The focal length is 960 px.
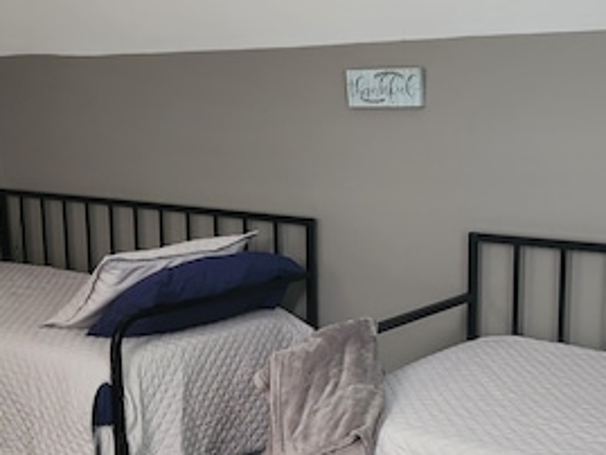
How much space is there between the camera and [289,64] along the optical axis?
130 inches

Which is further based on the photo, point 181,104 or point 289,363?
point 181,104

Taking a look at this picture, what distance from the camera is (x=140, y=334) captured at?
279 centimetres

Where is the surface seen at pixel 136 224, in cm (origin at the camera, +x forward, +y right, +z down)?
(393, -67, -1)

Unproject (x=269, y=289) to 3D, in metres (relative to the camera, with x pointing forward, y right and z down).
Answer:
(3.15, -0.11, 0.20)

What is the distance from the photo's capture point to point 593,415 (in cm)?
209

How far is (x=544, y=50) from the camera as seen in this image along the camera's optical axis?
271 cm

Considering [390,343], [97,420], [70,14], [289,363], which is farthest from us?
[70,14]

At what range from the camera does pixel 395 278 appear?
3.14 m

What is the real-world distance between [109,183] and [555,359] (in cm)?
216

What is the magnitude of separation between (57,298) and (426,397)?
172 cm

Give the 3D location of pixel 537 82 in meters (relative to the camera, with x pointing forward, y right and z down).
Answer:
(2.73, 0.68, -0.42)

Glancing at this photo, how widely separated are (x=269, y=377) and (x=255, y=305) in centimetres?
88

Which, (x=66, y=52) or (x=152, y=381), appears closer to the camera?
(x=152, y=381)

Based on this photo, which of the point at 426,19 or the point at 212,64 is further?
the point at 212,64

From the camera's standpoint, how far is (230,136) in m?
3.53

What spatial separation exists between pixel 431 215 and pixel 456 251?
0.14 meters

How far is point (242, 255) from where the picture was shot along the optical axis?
121 inches

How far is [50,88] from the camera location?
13.6 ft

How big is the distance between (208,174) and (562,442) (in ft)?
6.60

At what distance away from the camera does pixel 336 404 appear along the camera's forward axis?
2166 mm

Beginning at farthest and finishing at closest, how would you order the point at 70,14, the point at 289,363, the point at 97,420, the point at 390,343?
the point at 70,14
the point at 390,343
the point at 97,420
the point at 289,363

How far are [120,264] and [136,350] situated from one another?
0.29 m
